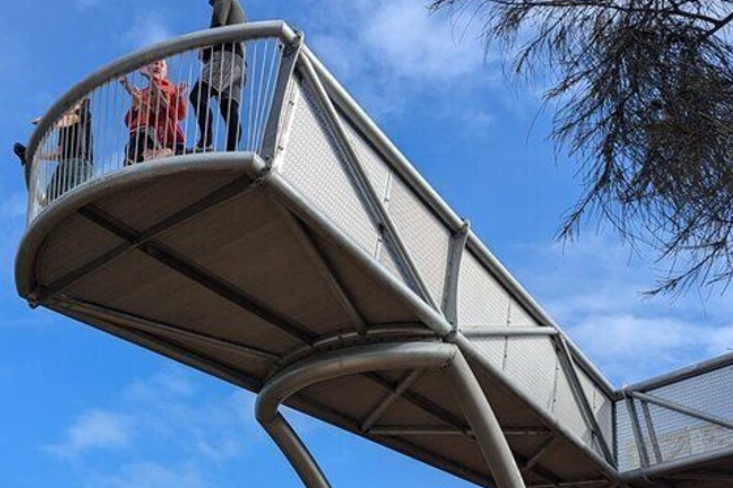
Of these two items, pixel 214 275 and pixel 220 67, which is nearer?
pixel 220 67

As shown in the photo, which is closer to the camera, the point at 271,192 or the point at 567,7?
the point at 567,7

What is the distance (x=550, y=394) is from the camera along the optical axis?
59.7 feet

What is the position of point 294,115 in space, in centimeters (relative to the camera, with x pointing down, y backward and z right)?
(-151, -1076, -85)

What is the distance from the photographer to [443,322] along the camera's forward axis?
13.6 m

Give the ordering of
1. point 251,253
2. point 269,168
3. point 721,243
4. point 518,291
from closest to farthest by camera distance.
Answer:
point 721,243 → point 269,168 → point 251,253 → point 518,291

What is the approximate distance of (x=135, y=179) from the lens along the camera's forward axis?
1006 centimetres

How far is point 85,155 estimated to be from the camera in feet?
35.8

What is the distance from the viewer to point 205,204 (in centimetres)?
1095

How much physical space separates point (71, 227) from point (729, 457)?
14.1m

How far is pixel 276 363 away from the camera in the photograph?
50.6ft

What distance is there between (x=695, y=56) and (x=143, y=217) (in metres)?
7.03

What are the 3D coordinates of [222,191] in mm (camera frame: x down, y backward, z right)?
(-619, -10672, -1685)

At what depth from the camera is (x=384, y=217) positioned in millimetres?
12583

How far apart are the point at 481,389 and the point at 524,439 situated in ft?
15.4

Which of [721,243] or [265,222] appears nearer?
[721,243]

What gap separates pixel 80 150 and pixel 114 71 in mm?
1139

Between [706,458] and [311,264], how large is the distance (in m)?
10.8

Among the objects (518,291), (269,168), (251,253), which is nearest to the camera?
(269,168)

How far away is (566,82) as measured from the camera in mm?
6935

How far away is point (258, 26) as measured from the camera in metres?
10.4

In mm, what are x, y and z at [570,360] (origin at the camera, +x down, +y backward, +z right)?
(2403, -18904, 4174)

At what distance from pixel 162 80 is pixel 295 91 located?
1591mm
